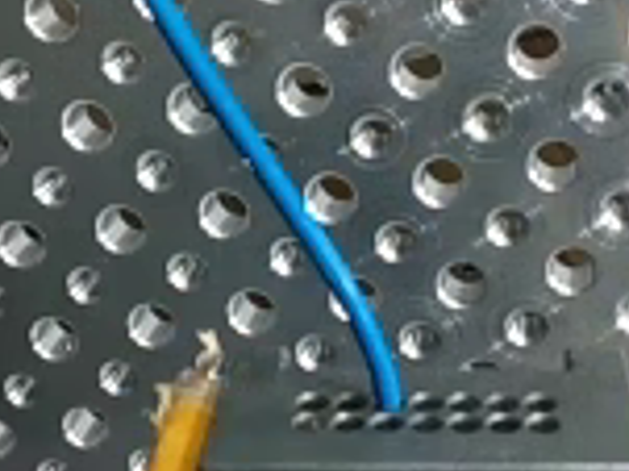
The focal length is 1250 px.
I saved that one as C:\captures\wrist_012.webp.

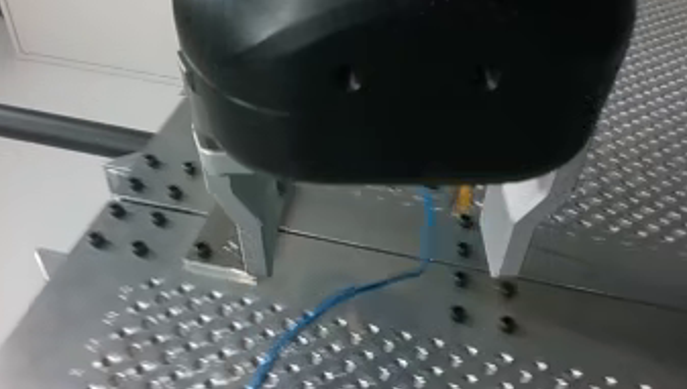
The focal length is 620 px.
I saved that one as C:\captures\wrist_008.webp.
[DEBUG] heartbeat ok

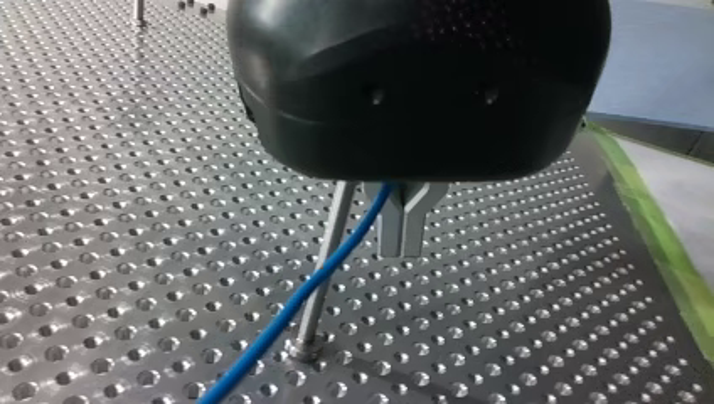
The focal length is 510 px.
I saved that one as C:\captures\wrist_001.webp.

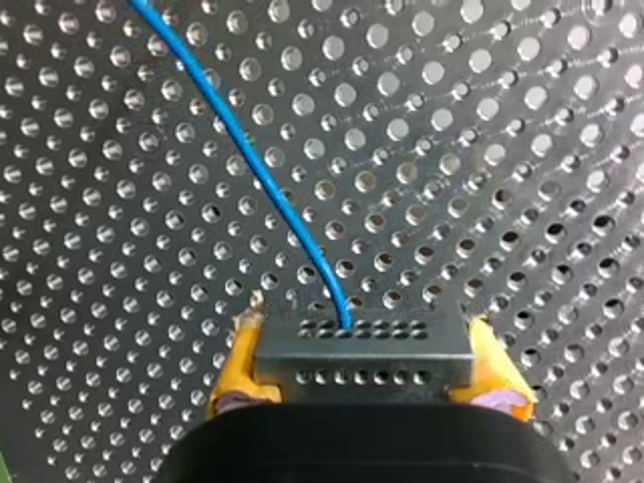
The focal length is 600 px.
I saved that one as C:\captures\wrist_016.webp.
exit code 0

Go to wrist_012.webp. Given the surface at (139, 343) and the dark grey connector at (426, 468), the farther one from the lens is the surface at (139, 343).
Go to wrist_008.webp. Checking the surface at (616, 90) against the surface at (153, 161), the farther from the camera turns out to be the surface at (616, 90).
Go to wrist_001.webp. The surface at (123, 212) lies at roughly 0.30 m from the camera.
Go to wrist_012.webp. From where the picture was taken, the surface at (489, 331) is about 0.23 m away.
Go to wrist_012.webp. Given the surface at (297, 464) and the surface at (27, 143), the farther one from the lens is the surface at (27, 143).
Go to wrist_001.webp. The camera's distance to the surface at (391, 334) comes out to 0.28 m.
